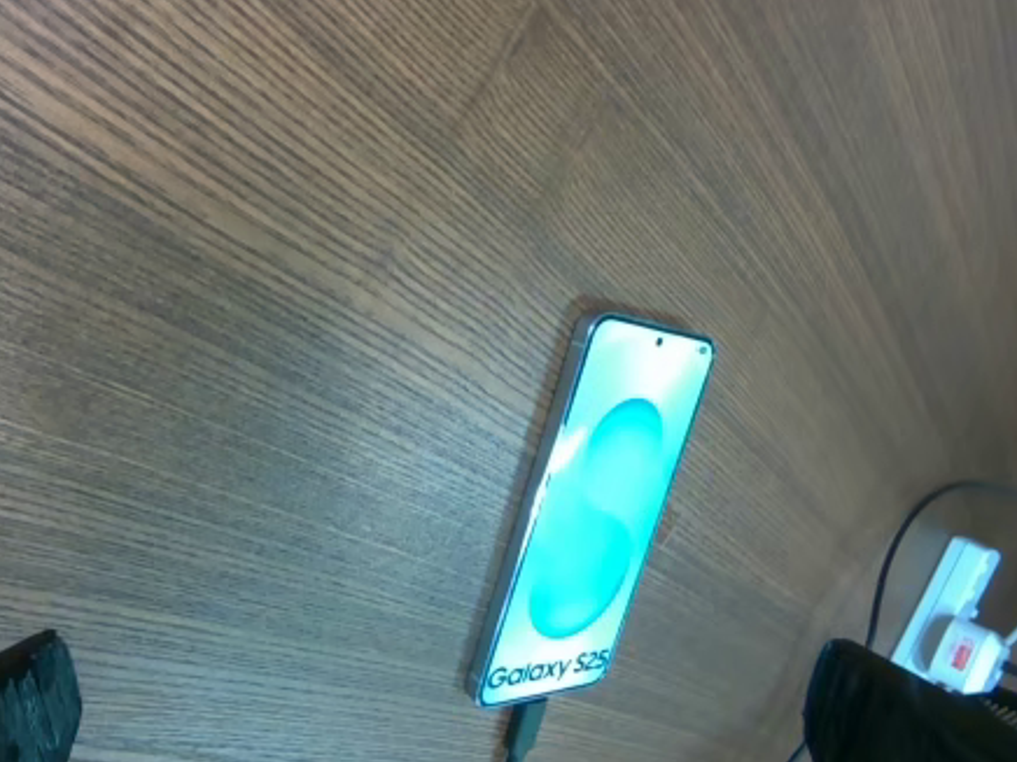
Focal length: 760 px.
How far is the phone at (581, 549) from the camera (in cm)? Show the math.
Real size: about 14.4 cm
Edges: (537, 695), (650, 323)
Size in the image = sqrt((650 - 537)^2 + (695 - 323)^2) = 389 px
Depth = focal length * real size / size in the image = 760 * 14.4 / 389 = 28.1 cm
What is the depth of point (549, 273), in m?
0.230
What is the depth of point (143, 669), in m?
0.190
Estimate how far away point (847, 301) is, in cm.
34.8
